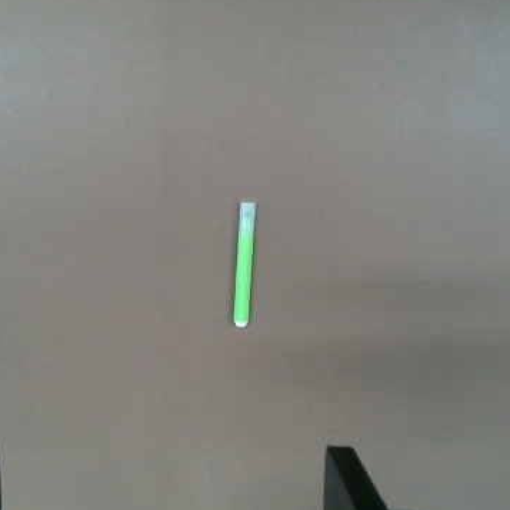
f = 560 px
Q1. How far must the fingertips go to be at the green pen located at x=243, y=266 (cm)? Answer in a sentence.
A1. Measured at the fingertips, my distance to the green pen located at x=243, y=266 is 42.6 centimetres.

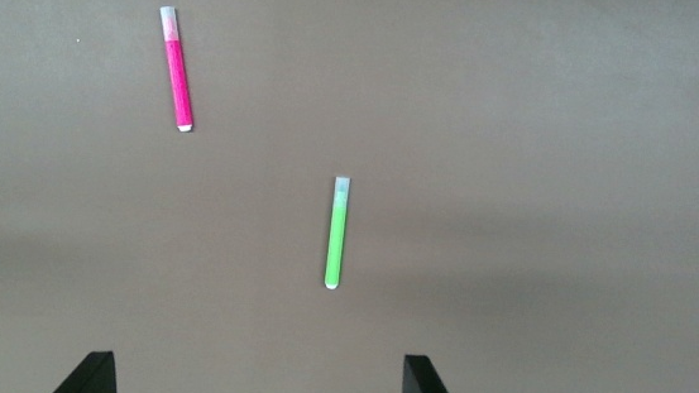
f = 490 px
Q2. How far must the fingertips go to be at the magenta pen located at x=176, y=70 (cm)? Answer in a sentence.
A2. Measured at the fingertips, my distance to the magenta pen located at x=176, y=70 is 43.4 centimetres.

